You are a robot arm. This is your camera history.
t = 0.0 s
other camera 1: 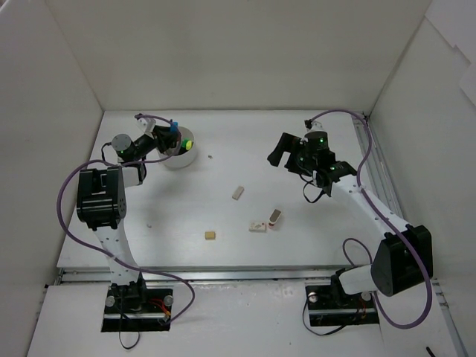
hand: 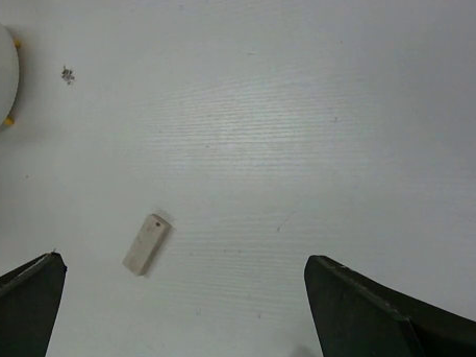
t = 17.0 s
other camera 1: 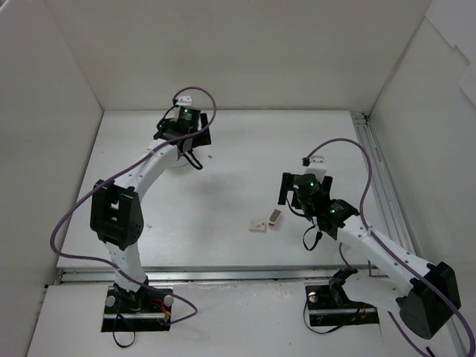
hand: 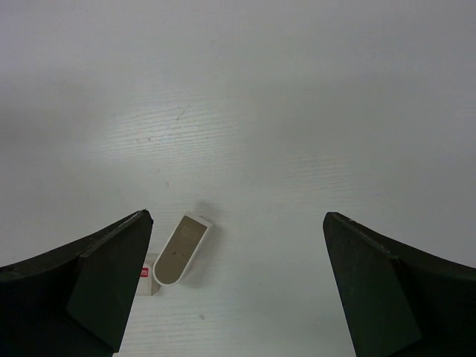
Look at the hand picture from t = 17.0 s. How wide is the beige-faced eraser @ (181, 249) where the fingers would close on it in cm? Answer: 2.7 cm
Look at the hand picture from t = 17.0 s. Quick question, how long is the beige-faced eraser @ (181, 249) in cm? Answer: 6.5 cm
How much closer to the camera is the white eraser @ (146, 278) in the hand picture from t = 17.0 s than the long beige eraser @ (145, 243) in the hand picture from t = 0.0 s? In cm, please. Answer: 8.9 cm
